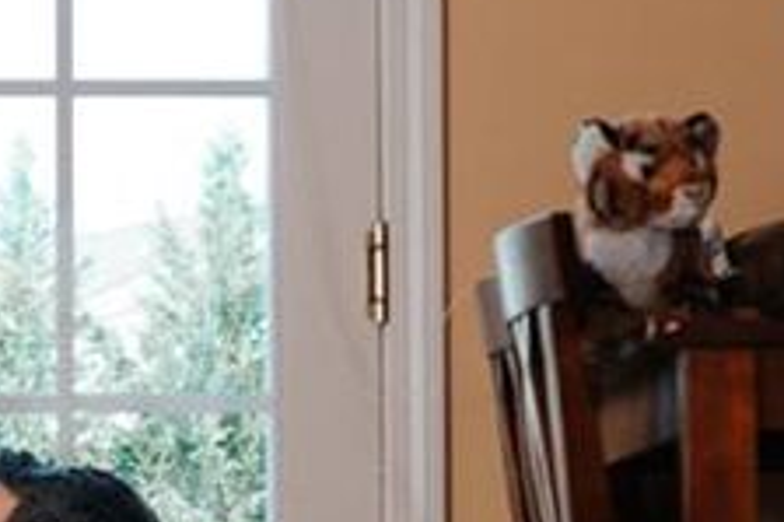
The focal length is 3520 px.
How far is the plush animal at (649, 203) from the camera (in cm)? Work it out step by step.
Edges: (650, 117), (650, 318)
Physical span ≈ 20.7 cm
Span in the image = 318 - 117 = 201 px
Distance from the camera = focal length * physical span / span in the image = 3520 * 20.7 / 201 = 362.5 cm
